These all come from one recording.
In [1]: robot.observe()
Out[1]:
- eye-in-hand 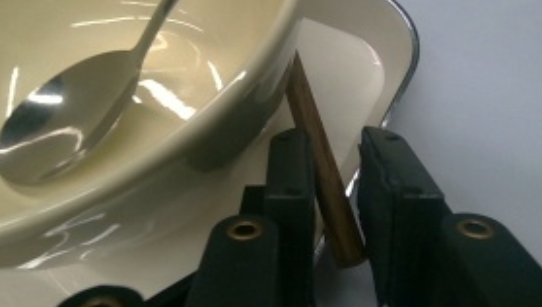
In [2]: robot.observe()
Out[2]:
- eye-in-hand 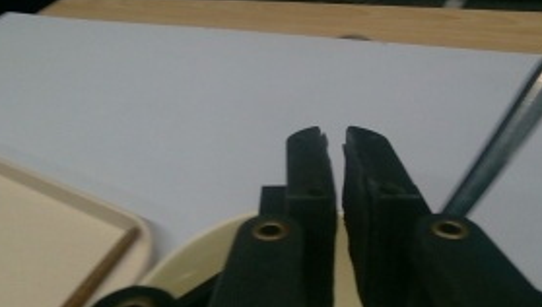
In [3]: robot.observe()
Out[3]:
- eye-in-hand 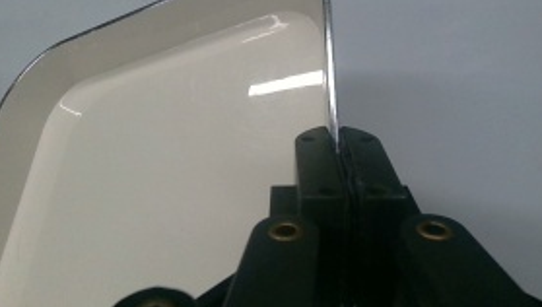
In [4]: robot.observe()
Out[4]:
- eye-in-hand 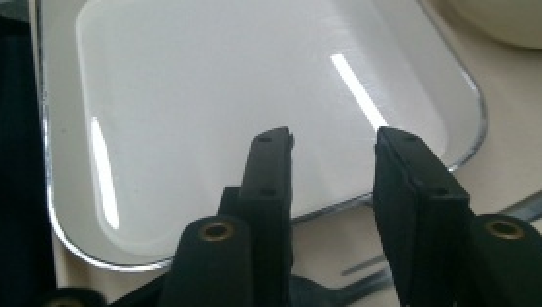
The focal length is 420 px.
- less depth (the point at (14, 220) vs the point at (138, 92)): point at (138, 92)
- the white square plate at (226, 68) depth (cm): 18.0
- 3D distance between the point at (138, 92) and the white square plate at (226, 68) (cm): 3.7
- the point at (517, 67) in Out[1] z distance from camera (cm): 14.6
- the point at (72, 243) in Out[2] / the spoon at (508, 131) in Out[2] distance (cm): 26.1
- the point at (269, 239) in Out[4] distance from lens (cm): 7.5
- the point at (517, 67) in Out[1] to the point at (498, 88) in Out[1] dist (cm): 1.3
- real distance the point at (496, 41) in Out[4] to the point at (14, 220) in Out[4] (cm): 23.7
